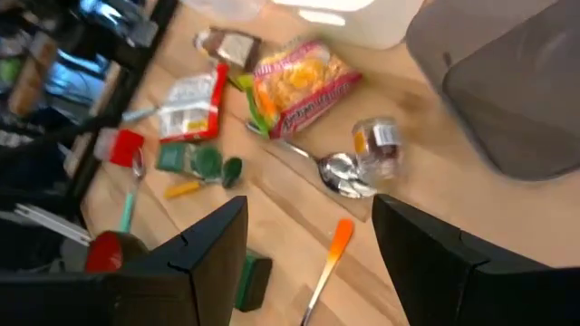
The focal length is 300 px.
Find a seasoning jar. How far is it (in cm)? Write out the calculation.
Location: (375, 131)
Opposite edges: (356, 155), (400, 148)
Apparent size = √((400 − 356)² + (155 − 148)²) = 45 px
Actual size ≈ 3.8 cm
Depth = focal length × actual size / apparent size = 300 × 3.8 / 45 = 25.3 cm
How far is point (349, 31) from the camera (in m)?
0.30
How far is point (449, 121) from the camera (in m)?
0.26
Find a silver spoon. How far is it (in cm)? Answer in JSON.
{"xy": [337, 166], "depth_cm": 30.6}
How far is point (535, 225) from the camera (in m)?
0.21
